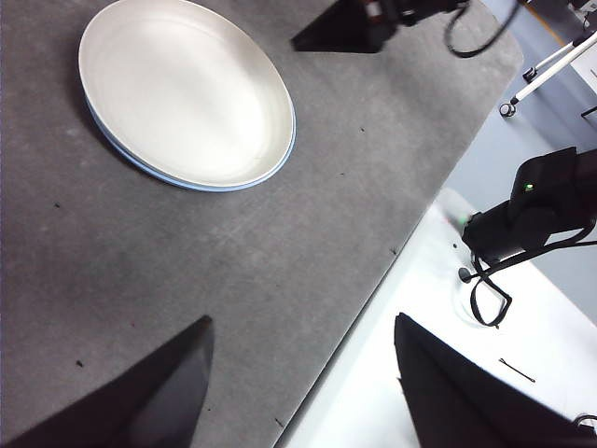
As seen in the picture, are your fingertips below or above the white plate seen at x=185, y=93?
Below
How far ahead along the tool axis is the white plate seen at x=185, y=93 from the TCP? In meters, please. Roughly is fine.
Roughly 0.34 metres
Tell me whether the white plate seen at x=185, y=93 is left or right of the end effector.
Left
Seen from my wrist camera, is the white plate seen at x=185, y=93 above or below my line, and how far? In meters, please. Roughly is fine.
Up: 0.04 metres
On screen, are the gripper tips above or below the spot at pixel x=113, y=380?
Above
